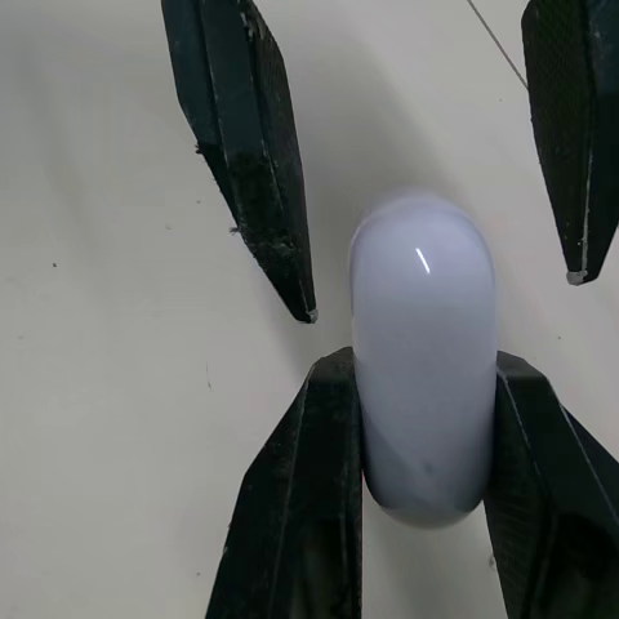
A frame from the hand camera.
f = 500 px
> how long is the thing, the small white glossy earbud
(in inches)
Approximately 2.0 in
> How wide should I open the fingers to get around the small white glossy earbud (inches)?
Approximately 0.8 in
